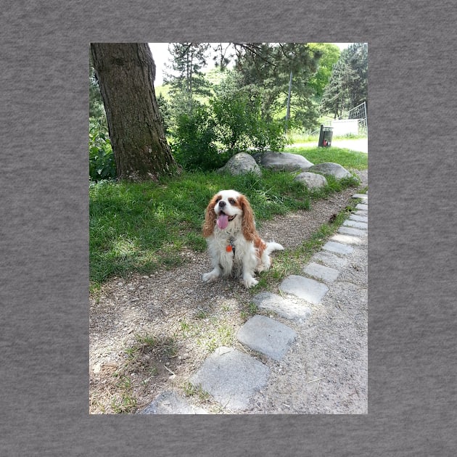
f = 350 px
check: width of the tree trunk at (133, 109) < 0.3 meters? Yes or no?
No.
At what distance from the camera does the tree trunk at (133, 109) appear?
About 3.57 meters.
